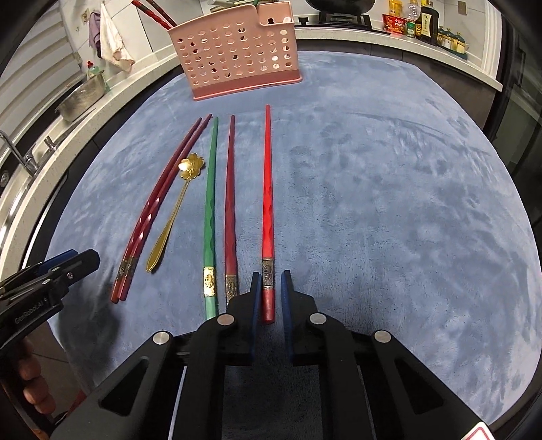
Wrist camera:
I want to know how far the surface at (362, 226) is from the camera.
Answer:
13 cm.
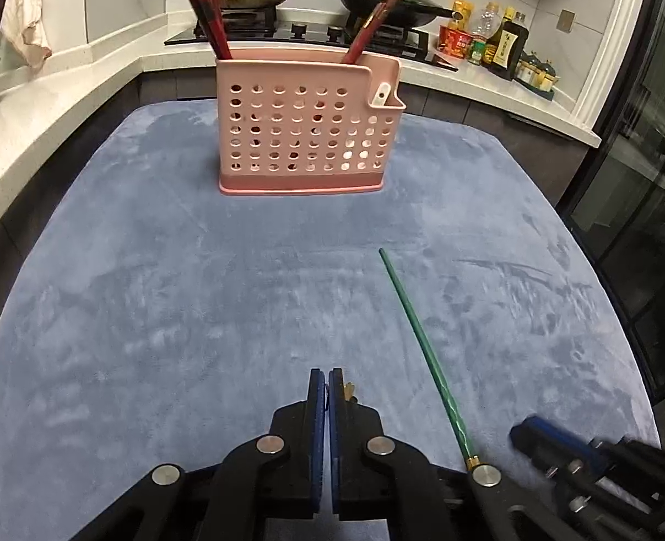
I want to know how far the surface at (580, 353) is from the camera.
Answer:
28 cm.
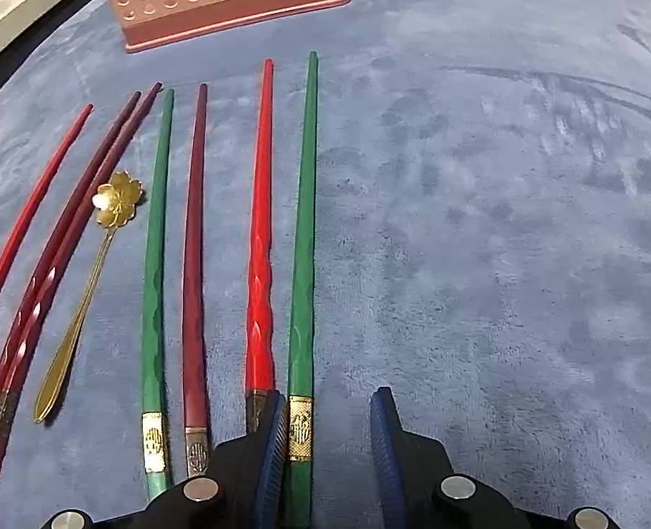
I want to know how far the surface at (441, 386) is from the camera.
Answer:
13 cm.
